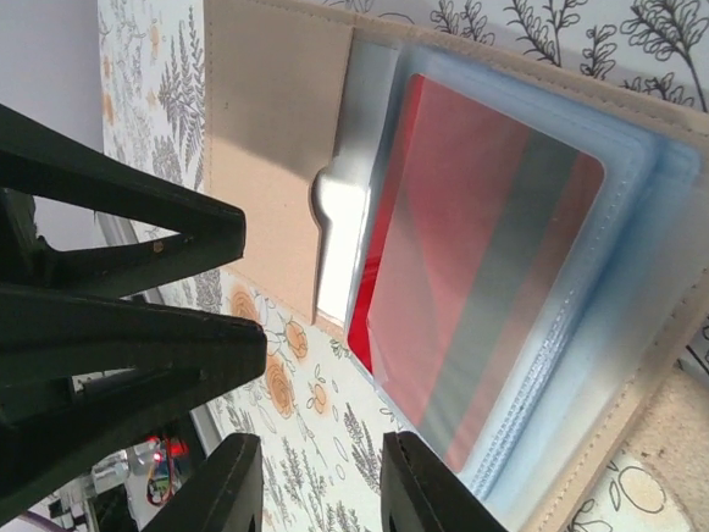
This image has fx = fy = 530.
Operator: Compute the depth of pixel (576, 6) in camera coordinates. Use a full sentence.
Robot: As far as I can tell, pixel (576, 6) is 10.1 centimeters from the camera.
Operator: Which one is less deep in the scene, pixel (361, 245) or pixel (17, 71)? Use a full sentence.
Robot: In this photo, of pixel (361, 245) and pixel (17, 71), the one closer to the camera is pixel (361, 245).
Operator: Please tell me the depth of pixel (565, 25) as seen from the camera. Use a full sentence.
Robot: As far as I can tell, pixel (565, 25) is 10.3 centimeters from the camera.
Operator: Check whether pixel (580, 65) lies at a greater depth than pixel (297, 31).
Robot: nope
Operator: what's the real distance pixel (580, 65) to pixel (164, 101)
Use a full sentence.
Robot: distance from pixel (580, 65) to pixel (164, 101) is roughly 28.5 centimeters
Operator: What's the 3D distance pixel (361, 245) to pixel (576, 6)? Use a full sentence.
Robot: The distance from pixel (361, 245) to pixel (576, 6) is 7.8 centimeters.
